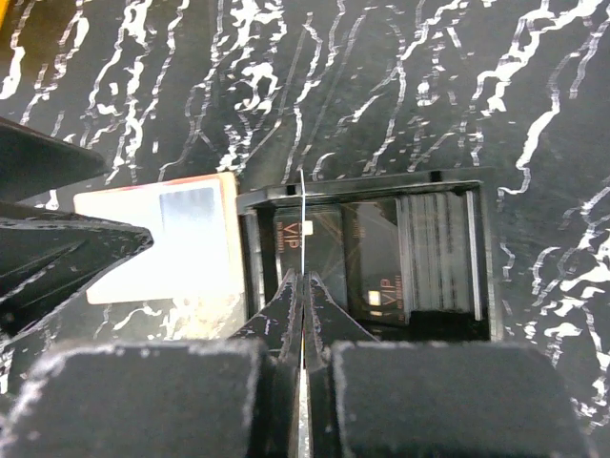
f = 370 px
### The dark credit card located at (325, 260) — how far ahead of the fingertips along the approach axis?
Approx. 0.096 metres.

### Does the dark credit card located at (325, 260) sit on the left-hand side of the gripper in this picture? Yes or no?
No.

